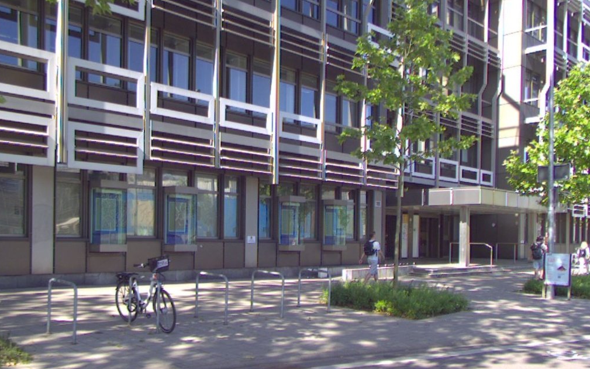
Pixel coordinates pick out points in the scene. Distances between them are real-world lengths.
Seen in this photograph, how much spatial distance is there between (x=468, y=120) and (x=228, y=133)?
67.3 feet

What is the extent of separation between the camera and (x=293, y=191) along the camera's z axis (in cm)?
2363

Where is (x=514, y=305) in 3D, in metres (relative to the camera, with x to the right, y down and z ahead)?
(5.16, 2.79, 14.47)

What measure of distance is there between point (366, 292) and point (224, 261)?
6.46 meters

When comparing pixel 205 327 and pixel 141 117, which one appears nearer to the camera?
pixel 205 327

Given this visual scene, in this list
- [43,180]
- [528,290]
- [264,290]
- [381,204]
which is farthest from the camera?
[381,204]

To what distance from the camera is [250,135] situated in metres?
18.4

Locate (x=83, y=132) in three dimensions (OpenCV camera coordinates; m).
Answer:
(-5.67, -1.38, 15.19)

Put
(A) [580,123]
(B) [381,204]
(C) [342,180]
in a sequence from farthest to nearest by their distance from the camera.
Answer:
1. (B) [381,204]
2. (C) [342,180]
3. (A) [580,123]

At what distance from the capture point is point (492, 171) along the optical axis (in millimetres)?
37519

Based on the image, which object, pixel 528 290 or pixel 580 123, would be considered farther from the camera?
pixel 580 123

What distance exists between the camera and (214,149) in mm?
17309

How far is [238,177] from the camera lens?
782 inches

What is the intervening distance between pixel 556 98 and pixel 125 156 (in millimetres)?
15162

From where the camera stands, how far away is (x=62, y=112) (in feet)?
44.7

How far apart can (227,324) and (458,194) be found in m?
17.9

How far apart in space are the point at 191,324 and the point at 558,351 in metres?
5.74

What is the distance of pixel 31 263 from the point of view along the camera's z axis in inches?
546

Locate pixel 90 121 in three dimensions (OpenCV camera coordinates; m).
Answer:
(-5.54, -1.67, 15.37)

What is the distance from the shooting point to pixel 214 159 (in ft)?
56.6

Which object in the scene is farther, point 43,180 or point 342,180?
point 342,180

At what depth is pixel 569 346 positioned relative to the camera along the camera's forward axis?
386 inches

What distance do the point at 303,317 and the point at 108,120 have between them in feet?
23.9
